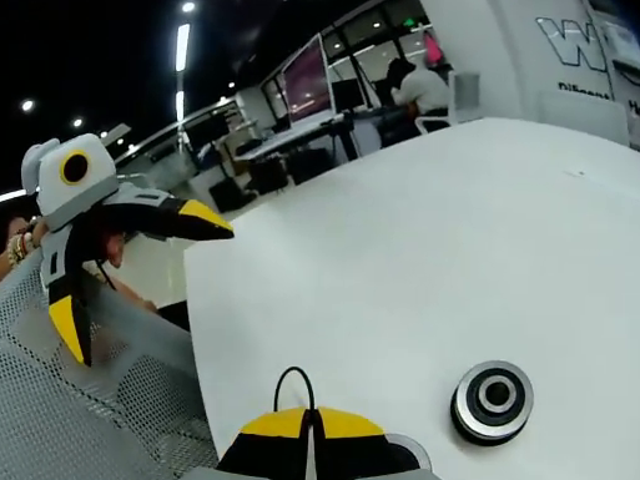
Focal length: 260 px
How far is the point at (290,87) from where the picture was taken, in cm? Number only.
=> 80.2
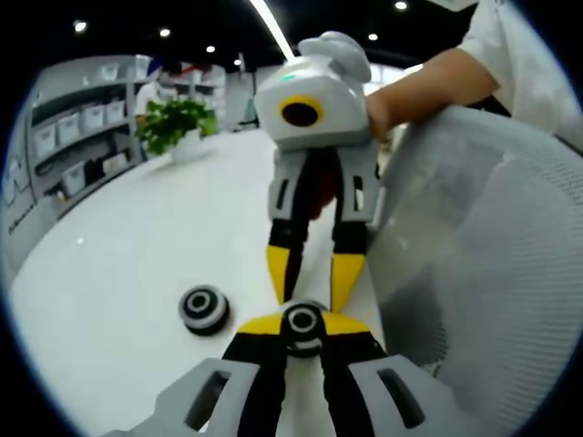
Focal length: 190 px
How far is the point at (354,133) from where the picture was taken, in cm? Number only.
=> 11.8
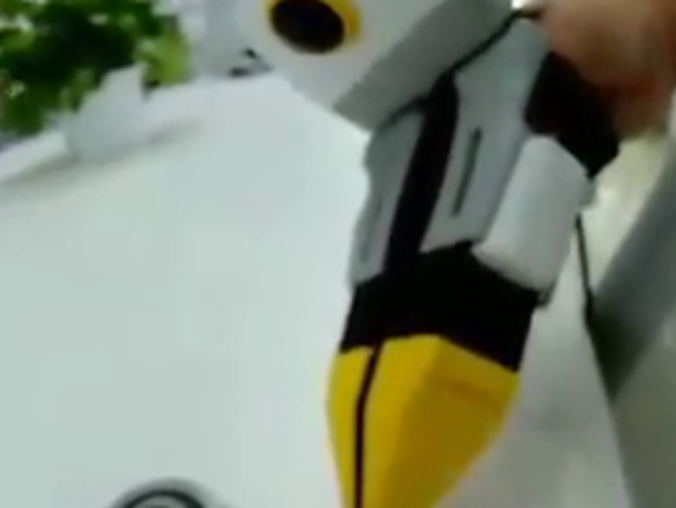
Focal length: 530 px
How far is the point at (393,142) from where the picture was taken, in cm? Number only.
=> 17.2
